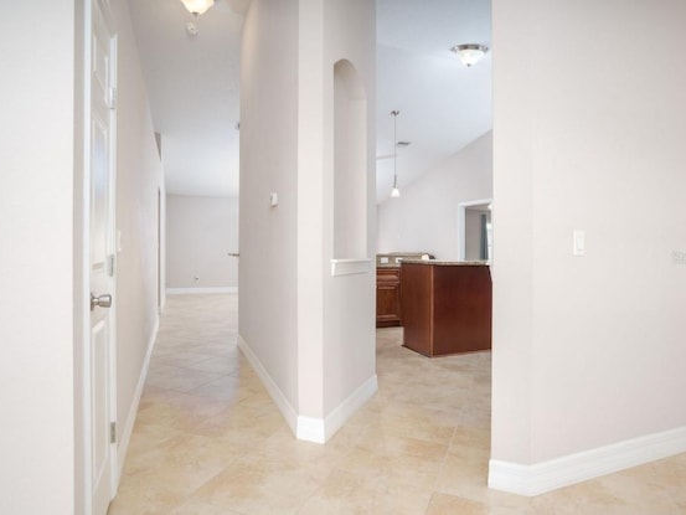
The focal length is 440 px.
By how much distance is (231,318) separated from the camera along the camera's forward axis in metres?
7.06

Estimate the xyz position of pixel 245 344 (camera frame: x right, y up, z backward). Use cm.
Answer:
(-100, -89, -444)

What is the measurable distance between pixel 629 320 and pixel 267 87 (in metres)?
2.69

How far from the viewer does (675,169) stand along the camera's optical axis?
88.3 inches

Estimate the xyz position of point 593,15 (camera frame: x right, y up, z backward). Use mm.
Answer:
(1135, 1096, -1986)

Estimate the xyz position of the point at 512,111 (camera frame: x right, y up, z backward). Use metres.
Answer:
(0.74, 0.63, -1.90)

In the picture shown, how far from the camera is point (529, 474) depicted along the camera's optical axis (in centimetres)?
188

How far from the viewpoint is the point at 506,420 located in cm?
193

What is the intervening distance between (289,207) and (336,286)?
55 cm

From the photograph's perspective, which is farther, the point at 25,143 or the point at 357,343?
the point at 357,343

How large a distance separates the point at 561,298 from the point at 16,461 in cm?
202

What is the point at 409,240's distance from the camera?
407 inches

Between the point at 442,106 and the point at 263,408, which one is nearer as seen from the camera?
the point at 263,408

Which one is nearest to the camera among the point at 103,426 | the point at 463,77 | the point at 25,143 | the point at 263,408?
the point at 25,143

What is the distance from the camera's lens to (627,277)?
2.11 meters

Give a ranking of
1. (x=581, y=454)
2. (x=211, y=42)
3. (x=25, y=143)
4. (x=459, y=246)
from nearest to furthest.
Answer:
(x=25, y=143)
(x=581, y=454)
(x=211, y=42)
(x=459, y=246)

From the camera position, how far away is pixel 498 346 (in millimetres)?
1956

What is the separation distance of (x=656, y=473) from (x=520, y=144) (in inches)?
65.3

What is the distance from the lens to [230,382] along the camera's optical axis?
3.48m

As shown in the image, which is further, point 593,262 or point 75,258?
point 593,262

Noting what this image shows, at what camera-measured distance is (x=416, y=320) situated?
4633mm

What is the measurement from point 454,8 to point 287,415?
3.54 meters

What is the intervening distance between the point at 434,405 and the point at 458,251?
242 inches
